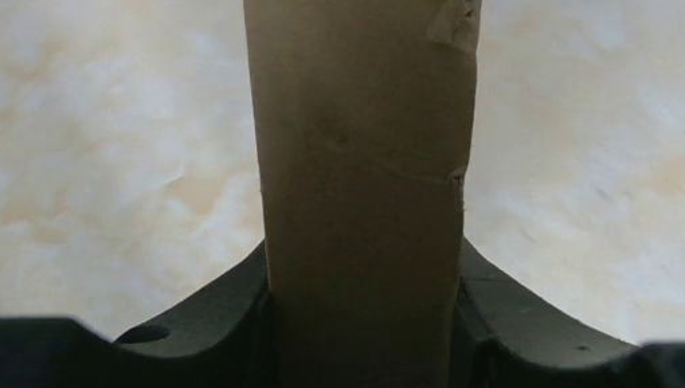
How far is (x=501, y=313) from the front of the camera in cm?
8.6

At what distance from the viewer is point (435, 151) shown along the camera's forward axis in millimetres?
79

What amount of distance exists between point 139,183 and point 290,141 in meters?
0.269

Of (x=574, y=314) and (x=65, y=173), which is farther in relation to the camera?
(x=65, y=173)

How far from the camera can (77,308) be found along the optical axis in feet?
1.217

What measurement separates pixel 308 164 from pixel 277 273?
0.019m

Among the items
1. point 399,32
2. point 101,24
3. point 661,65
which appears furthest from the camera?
point 101,24

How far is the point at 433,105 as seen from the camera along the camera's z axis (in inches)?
3.00

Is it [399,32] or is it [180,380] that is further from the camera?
[399,32]

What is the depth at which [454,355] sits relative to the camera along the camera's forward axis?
6.9 centimetres

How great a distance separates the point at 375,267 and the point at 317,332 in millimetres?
15

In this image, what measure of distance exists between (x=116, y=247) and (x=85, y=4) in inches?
5.43

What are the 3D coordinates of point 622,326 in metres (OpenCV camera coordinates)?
(0.133, 0.063, 0.274)

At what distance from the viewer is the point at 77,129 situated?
32.7 centimetres

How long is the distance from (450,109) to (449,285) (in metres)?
0.029

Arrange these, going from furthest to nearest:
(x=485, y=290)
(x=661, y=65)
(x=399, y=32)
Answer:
(x=661, y=65) > (x=485, y=290) > (x=399, y=32)

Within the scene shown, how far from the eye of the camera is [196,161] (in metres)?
0.312

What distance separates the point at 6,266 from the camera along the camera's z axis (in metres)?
0.377

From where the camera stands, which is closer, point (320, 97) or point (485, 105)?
point (320, 97)

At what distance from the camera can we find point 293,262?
0.088 metres

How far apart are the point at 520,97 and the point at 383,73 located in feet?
0.638

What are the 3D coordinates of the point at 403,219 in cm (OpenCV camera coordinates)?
(0.9, 0.4, 8.4)

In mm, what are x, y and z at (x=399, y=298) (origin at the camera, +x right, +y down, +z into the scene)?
(9, 16, 90)
